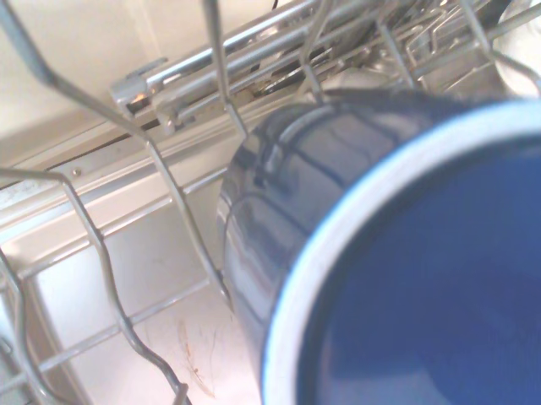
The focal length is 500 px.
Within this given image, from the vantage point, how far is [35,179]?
17.82 inches

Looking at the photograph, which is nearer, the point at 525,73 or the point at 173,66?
the point at 173,66

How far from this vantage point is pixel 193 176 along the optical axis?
0.493m

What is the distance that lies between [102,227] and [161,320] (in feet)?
0.339

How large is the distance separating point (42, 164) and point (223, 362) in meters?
0.256

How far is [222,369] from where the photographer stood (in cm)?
49.3

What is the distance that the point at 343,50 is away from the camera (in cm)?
49.9

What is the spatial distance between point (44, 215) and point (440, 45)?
1.383ft

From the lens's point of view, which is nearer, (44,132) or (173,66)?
(173,66)

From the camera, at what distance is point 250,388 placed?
0.498 m

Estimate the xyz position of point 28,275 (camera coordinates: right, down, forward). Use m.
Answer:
(-0.214, 0.060, 0.439)

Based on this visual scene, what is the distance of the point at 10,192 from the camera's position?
1.472ft

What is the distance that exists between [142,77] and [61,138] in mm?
325

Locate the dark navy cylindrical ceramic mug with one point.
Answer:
(280, 212)

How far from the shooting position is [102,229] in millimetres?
463

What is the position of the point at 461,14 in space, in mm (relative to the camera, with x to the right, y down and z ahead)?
(189, -197, 527)

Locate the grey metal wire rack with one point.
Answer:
(101,253)

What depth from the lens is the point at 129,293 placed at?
1.562ft
